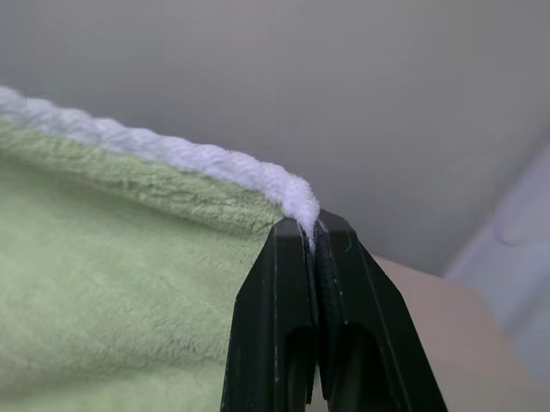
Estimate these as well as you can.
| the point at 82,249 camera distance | 11.8 centimeters |
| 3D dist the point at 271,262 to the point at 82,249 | 7.9 centimeters |
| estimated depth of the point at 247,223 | 10.1 centimeters |
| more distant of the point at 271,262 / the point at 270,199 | the point at 270,199 |
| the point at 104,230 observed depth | 11.8 centimeters |
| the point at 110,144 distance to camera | 10.1 centimeters |
